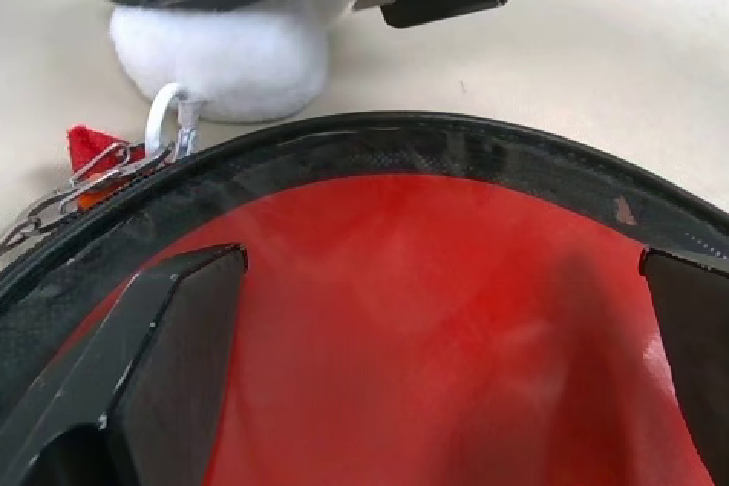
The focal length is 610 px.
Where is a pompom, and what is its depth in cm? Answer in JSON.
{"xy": [222, 60], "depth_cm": 13.9}
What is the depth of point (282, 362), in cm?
10.5
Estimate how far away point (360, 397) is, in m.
0.102
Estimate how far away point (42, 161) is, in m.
0.134
